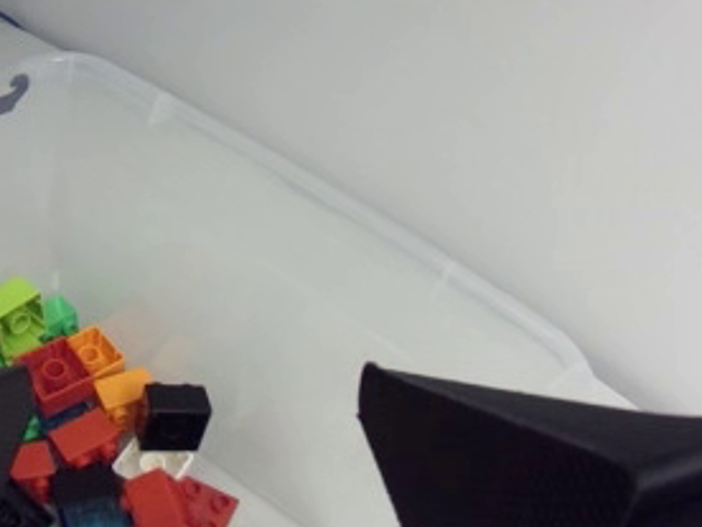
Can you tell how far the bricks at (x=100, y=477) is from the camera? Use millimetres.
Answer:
241 millimetres
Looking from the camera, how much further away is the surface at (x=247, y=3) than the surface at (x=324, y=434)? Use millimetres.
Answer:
232 millimetres
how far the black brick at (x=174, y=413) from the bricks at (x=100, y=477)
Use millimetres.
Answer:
48 millimetres
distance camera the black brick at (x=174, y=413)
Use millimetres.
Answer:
259 millimetres
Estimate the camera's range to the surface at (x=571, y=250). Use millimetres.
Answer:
453 millimetres
